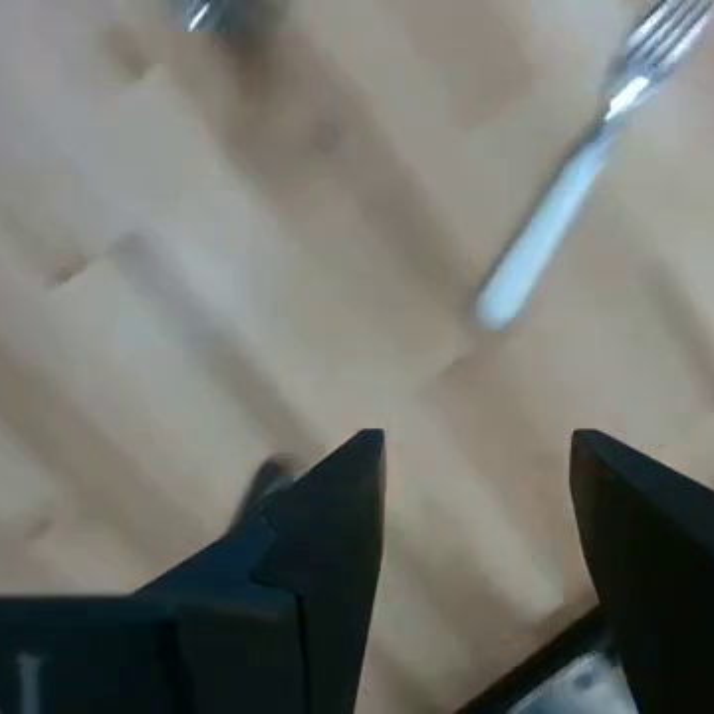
1. By how much should the gripper move forward to bring its tips level with the white-handled fork near (x=560, y=183)?
The white-handled fork near (x=560, y=183): 20.0 cm.
2. I need to point straight at the white-handled fork near (x=560, y=183). How much left/right, how much up/down?
4.5 cm right and 2.7 cm up to line up with the white-handled fork near (x=560, y=183).
